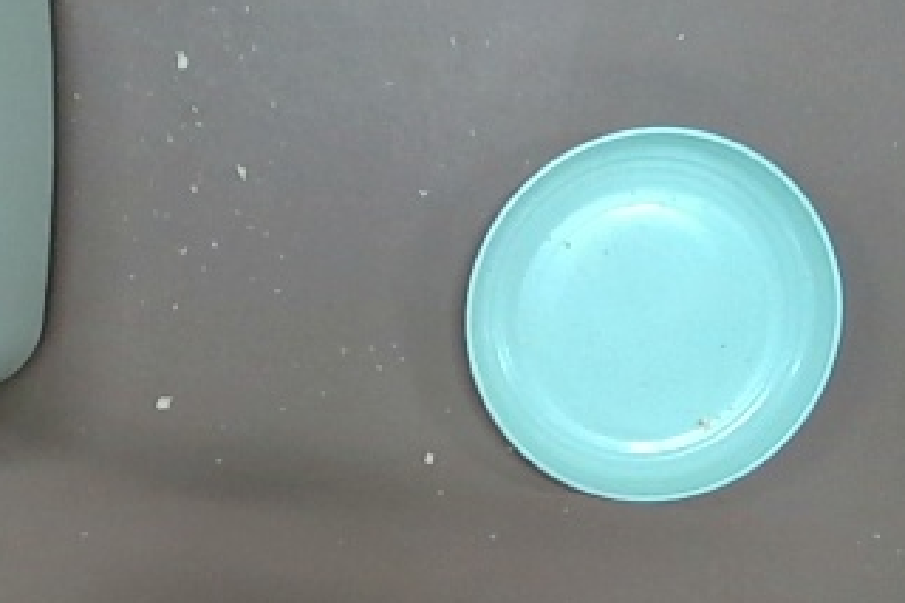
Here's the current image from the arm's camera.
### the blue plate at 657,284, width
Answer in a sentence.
I'd say 7.7 inches.

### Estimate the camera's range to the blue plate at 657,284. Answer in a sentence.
That's 23.2 inches.

